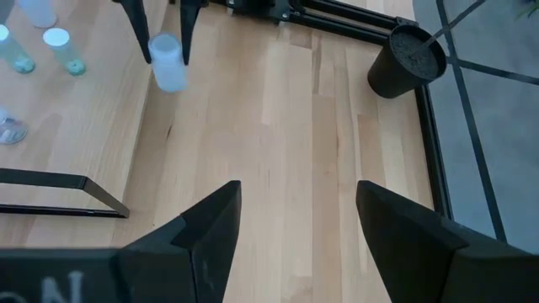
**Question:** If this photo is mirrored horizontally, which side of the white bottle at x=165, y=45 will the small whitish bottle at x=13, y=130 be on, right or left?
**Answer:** right

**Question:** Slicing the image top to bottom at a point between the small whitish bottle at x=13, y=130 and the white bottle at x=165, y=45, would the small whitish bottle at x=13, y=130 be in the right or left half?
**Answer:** left

